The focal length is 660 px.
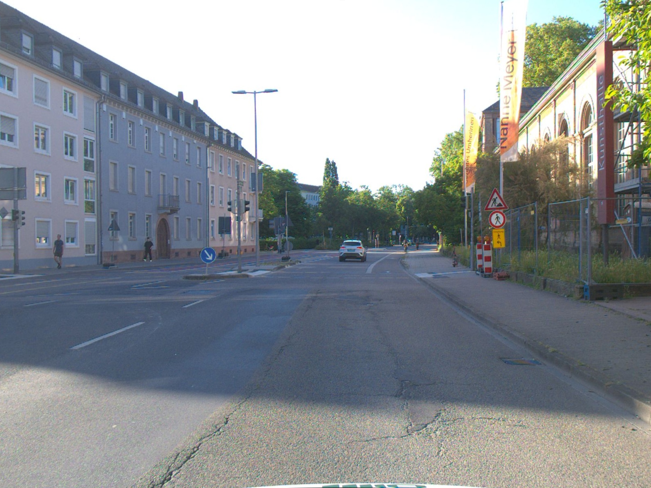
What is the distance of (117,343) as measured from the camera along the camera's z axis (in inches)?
385

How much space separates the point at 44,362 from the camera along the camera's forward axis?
8401mm

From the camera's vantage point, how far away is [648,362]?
24.8 feet

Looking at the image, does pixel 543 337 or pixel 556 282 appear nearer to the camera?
pixel 543 337

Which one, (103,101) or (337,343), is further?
(103,101)

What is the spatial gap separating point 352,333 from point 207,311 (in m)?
4.30

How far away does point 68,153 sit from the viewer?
42.3 m

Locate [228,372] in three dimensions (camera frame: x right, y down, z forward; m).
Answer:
(-1.12, 1.41, 7.61)

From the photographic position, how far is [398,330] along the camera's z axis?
11270 mm

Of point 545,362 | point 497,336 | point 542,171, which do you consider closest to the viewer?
point 545,362

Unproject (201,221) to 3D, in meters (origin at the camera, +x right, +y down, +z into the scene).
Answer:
(-12.35, -2.17, 65.84)

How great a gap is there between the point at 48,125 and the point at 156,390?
122 feet

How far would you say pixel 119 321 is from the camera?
12.4m

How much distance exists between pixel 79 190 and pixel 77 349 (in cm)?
3659

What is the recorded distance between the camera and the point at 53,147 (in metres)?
40.4

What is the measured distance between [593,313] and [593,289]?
2315 millimetres

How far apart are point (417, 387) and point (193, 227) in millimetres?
58050

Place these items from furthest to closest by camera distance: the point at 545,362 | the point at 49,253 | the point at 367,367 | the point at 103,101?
the point at 103,101 > the point at 49,253 > the point at 545,362 > the point at 367,367

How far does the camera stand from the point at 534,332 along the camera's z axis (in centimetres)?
1013

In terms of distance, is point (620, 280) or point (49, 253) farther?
point (49, 253)

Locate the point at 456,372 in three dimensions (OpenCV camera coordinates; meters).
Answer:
(1.57, 1.47, 7.84)

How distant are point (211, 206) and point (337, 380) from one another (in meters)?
62.9

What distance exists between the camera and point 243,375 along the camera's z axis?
24.4 feet
